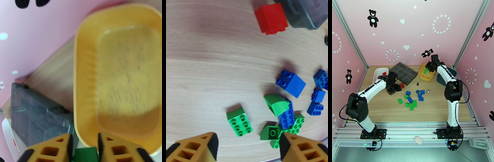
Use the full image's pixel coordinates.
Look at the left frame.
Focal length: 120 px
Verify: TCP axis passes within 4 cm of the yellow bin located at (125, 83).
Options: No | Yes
No

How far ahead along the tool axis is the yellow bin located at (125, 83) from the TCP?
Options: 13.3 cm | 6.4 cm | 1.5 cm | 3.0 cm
13.3 cm

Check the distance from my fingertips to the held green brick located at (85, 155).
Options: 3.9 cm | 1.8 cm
1.8 cm

